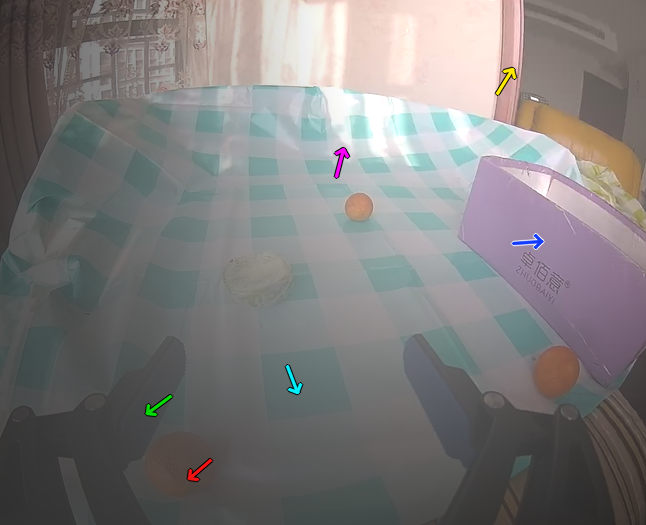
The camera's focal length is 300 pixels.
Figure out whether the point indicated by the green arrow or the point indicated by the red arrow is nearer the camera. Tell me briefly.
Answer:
Going with the point indicated by the green arrow.
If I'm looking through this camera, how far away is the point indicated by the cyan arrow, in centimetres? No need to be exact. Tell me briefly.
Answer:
19 cm.
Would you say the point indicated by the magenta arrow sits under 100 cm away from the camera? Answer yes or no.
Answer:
Yes
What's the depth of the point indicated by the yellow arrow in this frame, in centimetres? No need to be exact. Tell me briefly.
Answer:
Around 64 cm.
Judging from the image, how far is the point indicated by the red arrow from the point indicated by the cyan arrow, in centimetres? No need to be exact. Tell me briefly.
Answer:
I get 10 cm.
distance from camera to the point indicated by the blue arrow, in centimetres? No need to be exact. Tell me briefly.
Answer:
Roughly 25 cm.
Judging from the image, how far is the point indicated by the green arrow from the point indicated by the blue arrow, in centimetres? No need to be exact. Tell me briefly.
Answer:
Somewhere around 34 cm.
